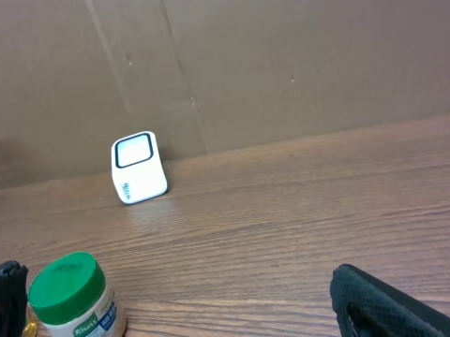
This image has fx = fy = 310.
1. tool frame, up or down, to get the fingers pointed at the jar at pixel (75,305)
down
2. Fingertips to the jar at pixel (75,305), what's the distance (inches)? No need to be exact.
8 in
